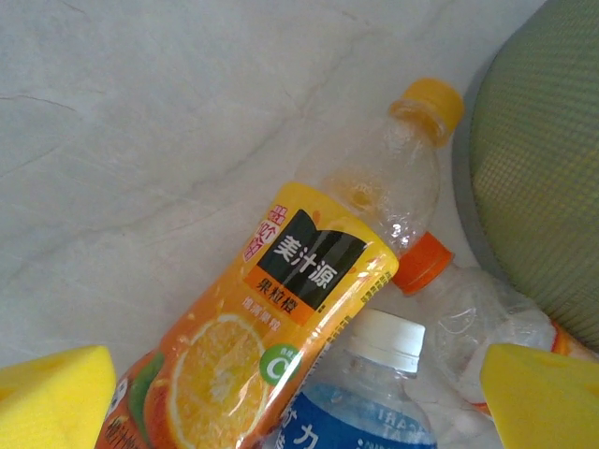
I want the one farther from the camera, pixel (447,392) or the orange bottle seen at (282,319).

Pixel (447,392)

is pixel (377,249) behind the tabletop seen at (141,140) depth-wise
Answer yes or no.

No

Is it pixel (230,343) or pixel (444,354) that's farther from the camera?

Pixel (444,354)

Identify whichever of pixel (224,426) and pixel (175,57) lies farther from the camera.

Pixel (175,57)

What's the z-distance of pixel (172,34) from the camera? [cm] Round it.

Roughly 20 centimeters

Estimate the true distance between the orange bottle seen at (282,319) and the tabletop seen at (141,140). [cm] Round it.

Roughly 12 centimeters

